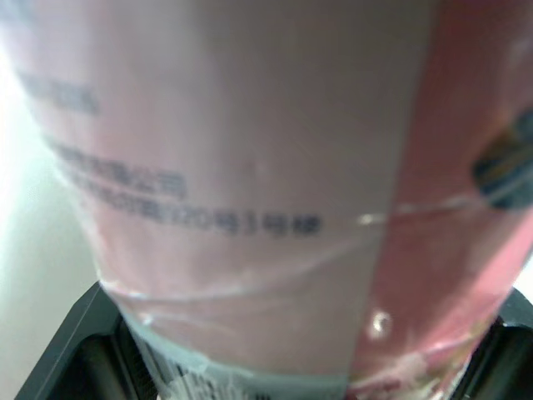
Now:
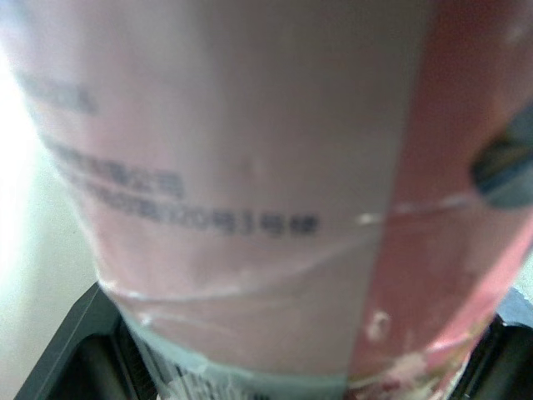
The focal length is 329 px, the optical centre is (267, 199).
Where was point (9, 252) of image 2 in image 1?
out of view
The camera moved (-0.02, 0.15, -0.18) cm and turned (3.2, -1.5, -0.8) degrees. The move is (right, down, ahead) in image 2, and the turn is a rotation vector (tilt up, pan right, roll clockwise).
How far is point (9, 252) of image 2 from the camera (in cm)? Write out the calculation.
Match in image 1: out of view, so can't triangulate
Depth ≈ 14.0 cm
